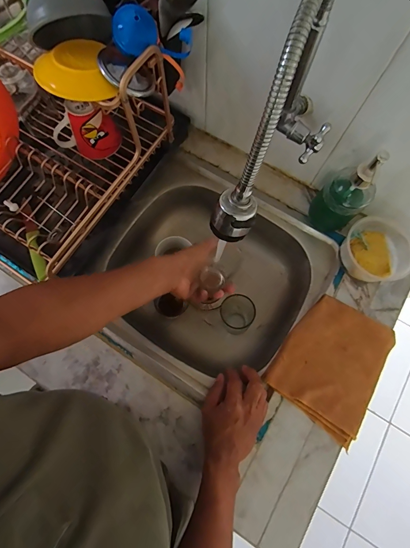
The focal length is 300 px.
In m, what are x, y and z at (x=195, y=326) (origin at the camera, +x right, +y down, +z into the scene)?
(-0.022, 0.113, 0.662)

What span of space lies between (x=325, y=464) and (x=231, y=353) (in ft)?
0.794

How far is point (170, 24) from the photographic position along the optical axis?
40.2 cm

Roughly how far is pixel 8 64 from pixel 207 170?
1.253 feet

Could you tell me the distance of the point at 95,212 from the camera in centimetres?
49.3

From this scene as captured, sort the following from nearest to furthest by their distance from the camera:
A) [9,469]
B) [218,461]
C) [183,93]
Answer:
1. [9,469]
2. [218,461]
3. [183,93]

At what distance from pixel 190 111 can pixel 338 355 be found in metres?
0.536

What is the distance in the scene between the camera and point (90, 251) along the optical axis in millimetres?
555

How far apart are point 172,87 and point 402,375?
1.381 m

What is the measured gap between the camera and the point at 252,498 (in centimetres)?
47.6

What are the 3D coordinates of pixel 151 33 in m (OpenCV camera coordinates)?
(-0.073, -0.326, 0.395)

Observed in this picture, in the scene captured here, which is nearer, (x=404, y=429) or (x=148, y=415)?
(x=148, y=415)

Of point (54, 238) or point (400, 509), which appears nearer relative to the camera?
point (54, 238)

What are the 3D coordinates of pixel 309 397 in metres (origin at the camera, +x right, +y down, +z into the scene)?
(0.168, 0.198, 0.500)

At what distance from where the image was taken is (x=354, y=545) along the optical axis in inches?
44.74

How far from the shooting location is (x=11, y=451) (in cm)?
21.1

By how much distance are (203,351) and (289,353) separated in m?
0.201

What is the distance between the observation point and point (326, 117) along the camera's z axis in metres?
0.449

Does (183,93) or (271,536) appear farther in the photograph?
(183,93)

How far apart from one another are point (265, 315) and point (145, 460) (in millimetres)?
391

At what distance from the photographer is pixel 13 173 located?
0.519 m

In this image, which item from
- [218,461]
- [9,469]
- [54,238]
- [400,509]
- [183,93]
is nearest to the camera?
[9,469]

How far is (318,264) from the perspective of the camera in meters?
0.579
